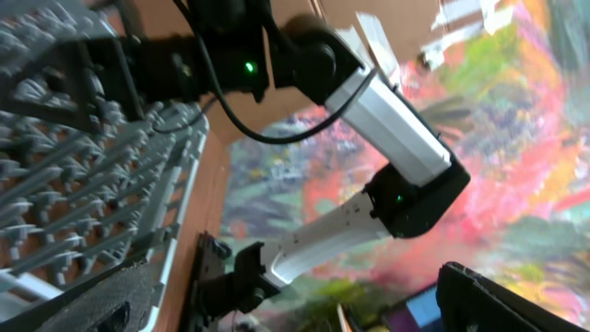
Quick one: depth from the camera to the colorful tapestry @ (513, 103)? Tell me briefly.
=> I'd say 1005 mm.
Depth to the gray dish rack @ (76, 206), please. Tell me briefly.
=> 379 mm, roughly.
